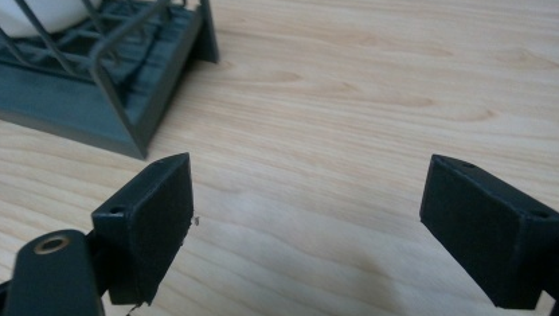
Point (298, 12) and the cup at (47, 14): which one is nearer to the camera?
The cup at (47, 14), by the look of it.
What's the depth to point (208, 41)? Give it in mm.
Around 194 millimetres.
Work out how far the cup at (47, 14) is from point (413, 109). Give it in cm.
My estimate is 20.1 centimetres.
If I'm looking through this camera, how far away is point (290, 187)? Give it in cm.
I'd say 14.3 centimetres.
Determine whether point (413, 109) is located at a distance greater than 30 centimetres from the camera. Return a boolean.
False
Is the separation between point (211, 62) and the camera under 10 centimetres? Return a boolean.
False
